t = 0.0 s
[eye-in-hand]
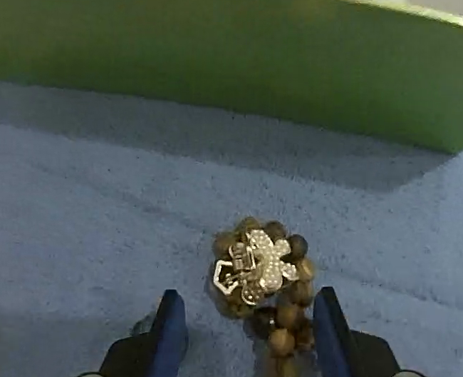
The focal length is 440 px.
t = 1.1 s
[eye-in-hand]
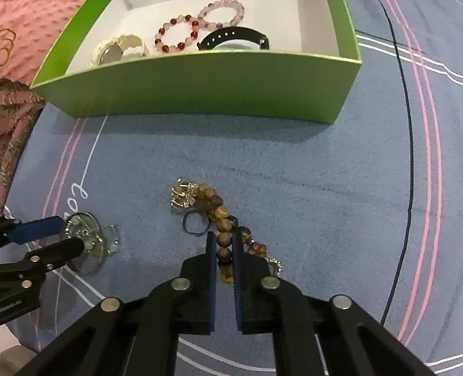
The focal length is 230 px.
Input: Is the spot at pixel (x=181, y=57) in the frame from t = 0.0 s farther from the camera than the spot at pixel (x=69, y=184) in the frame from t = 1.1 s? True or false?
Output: False.
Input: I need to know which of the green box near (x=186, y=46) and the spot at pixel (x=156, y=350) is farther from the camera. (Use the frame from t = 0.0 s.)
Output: The green box near (x=186, y=46).
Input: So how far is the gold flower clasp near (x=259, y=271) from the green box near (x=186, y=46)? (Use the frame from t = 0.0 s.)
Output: 6.8 cm.
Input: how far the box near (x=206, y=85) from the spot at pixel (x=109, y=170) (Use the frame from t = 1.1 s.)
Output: 11.7 cm.
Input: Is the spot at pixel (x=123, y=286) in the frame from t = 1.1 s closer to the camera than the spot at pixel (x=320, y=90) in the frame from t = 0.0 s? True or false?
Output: False.
